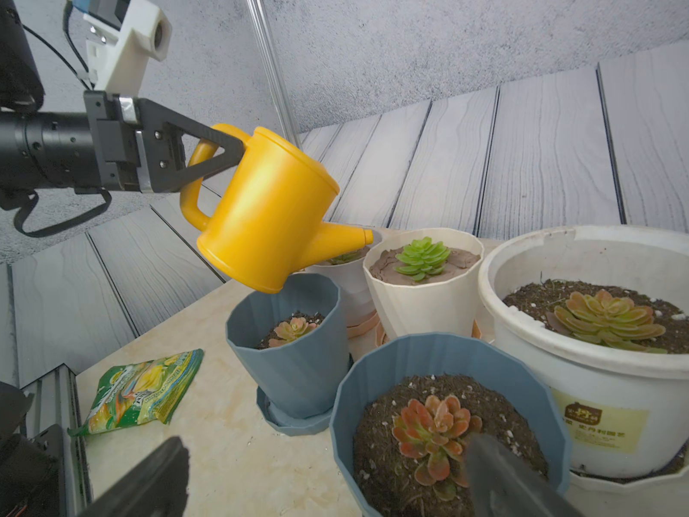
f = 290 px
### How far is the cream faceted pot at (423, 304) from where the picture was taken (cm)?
About 30 centimeters

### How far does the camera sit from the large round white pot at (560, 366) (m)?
About 0.19 meters

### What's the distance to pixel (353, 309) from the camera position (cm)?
About 42 centimeters

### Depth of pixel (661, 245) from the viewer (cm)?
About 25 centimeters

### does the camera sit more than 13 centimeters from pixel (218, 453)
Yes

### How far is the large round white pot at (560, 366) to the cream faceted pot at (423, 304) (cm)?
About 12 centimeters

